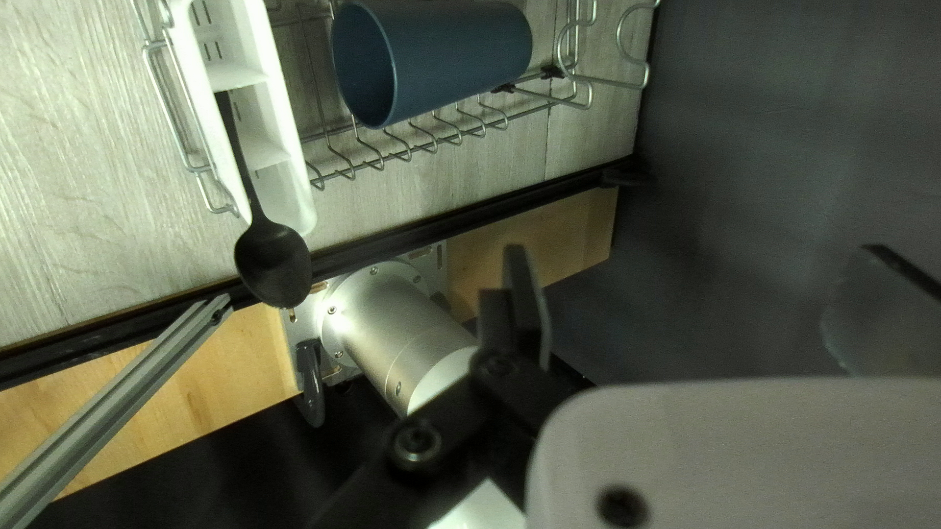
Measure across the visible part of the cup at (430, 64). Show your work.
Physical span ≈ 15.8 cm
Edge pixels: (334, 64), (528, 64)
Apparent span = 528 − 334 = 194 px
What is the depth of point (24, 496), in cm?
28.6
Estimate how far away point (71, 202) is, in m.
0.368
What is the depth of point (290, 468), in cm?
78.5
